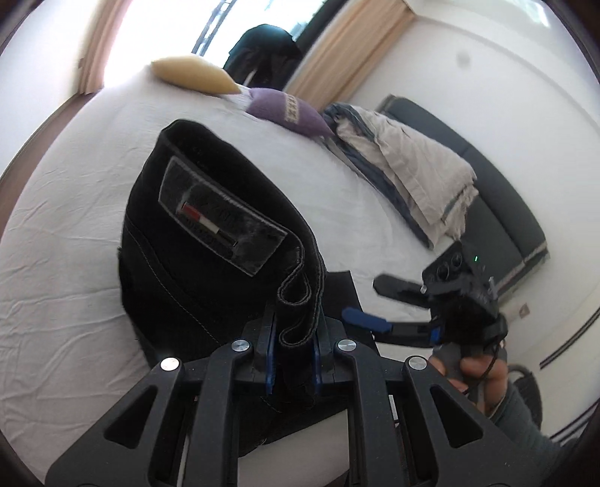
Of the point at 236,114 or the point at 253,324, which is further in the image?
the point at 236,114

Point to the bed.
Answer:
(75, 232)

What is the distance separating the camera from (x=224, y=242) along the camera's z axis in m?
0.114

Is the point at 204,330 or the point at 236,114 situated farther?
the point at 236,114

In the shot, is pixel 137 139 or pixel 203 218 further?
pixel 137 139

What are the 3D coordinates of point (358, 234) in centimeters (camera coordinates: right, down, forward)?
(17.2, -2.0, 62.3)

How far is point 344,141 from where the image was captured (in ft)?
3.433

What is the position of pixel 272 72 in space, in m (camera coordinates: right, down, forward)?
(-0.207, -1.478, 1.610)

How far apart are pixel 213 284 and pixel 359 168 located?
3.388 feet

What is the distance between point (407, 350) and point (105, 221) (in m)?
0.569

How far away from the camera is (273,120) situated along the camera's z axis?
858 millimetres

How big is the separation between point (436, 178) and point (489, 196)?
798 millimetres

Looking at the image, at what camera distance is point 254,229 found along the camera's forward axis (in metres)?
0.108

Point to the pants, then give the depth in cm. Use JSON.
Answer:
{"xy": [210, 240], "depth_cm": 11.5}

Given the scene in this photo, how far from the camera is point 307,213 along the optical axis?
53.6cm

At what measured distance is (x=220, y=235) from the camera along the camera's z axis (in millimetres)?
113

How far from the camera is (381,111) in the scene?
72.09 inches

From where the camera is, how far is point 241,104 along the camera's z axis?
0.852 m

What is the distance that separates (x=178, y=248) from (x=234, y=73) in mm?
1947
